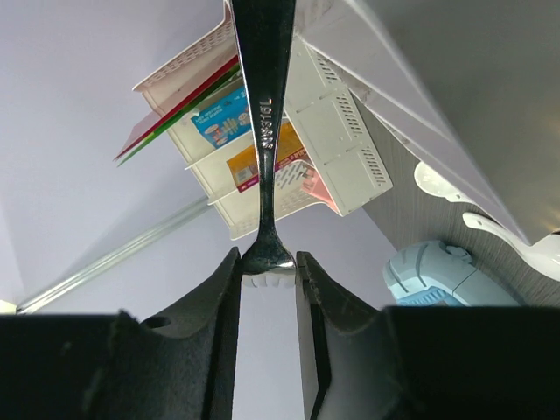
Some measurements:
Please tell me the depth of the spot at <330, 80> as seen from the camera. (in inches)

17.7 in, roughly.

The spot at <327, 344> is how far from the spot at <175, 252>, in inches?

Best guess: 35.3 in.

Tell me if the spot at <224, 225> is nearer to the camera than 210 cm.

yes

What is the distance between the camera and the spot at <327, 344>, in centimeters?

Roughly 6.3 cm from the viewpoint.

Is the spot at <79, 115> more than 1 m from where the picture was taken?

no

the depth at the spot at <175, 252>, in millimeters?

Around 908 mm.

